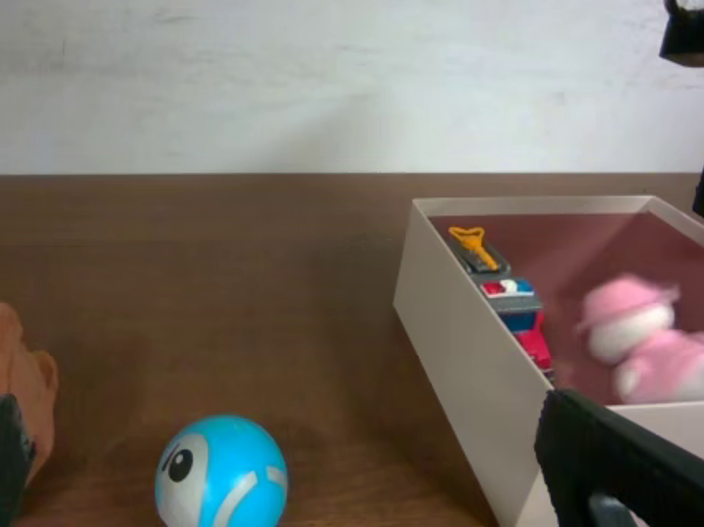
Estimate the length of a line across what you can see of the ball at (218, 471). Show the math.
True span ≈ 5.5 cm
Edge pixels: (157, 471), (286, 471)
Span in the image = 286 − 157 = 129 px
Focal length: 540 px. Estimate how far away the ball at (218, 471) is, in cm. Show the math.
Depth = focal length × true span ÷ span in the image = 540 × 5.5 ÷ 129 = 23.0 cm
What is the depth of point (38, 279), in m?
0.422
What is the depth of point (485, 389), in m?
0.274
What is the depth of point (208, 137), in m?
0.595
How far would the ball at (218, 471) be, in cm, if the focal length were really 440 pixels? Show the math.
Depth = focal length × true span ÷ span in the image = 440 × 5.5 ÷ 129 = 18.8 cm
